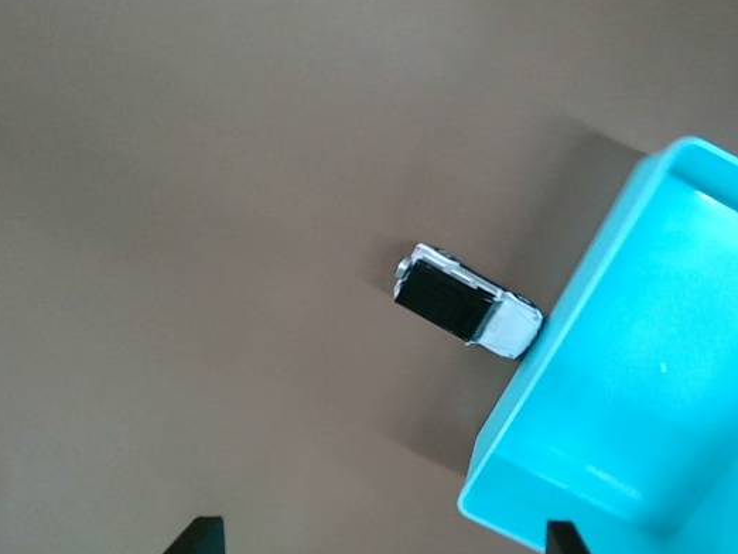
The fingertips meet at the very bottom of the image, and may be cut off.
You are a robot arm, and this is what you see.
Question: Advance the TCP 8 inches along its approach direction: would it remain short of the turquoise bin near column 684, row 414? Return a boolean.
Answer: true

Question: Looking down from my wrist, is the turquoise bin near column 684, row 414 off to my left? Return a boolean.
Answer: false

